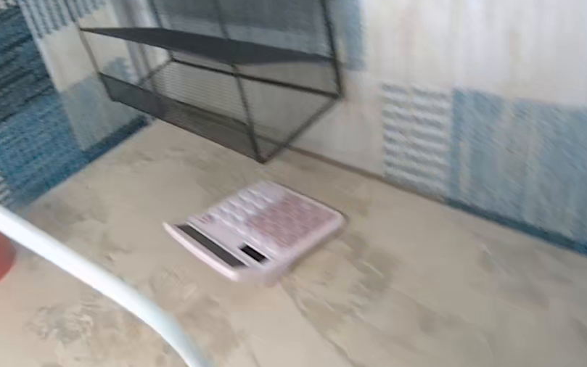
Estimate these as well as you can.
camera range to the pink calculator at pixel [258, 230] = 51 cm.
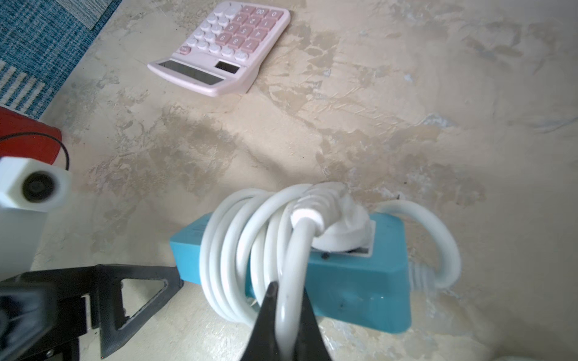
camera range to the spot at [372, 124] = 19 cm.
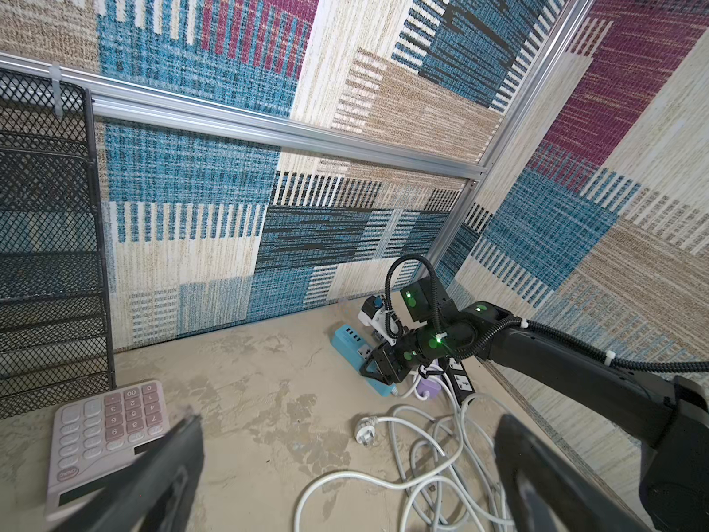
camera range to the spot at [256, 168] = 44 cm.
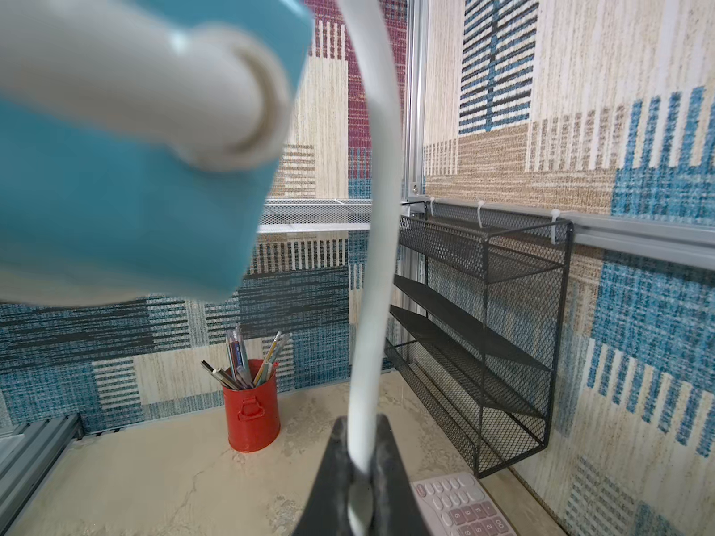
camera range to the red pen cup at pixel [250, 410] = 51 cm.
